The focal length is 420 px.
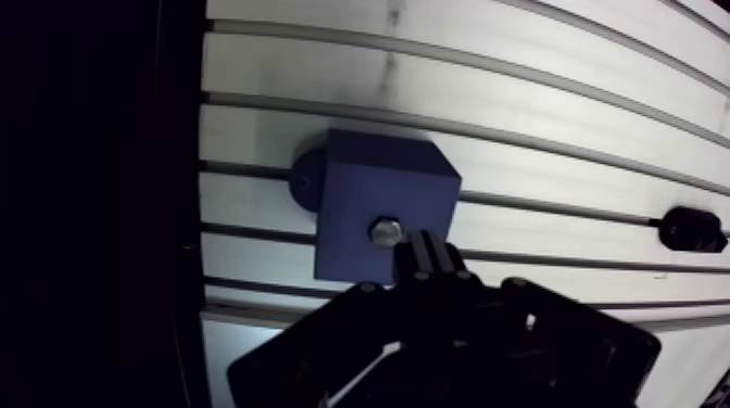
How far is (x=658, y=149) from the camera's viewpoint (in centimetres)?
29.4

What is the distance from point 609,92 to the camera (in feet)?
0.909

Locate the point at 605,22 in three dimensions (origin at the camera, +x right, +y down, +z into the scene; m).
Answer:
(0.194, -0.141, 0.249)

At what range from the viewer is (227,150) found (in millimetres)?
283

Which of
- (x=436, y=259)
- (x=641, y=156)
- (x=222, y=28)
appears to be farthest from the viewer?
(x=641, y=156)

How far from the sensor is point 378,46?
0.265 m

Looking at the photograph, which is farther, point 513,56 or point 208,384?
point 208,384

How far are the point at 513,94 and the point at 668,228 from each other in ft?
0.741

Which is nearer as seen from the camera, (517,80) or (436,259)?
(436,259)

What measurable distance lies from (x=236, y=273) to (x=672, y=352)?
1.776ft

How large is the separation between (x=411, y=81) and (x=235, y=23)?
0.125 metres

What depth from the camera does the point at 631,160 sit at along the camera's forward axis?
0.306 m

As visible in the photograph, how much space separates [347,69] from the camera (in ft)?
0.865

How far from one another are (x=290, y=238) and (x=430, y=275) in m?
0.196

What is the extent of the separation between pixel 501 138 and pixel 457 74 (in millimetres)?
63

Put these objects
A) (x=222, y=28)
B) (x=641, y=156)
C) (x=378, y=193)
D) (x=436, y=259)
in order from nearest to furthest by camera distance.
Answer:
(x=436, y=259) < (x=378, y=193) < (x=222, y=28) < (x=641, y=156)

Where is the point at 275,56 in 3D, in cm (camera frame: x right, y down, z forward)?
(-4.8, -9.9, 25.8)

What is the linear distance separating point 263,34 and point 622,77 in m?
0.275

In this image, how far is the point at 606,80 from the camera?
0.269m

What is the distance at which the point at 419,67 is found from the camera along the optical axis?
10.40 inches

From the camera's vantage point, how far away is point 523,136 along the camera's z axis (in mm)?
295

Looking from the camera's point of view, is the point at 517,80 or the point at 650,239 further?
the point at 650,239

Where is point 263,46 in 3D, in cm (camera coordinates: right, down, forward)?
(-5.6, -10.6, 25.4)
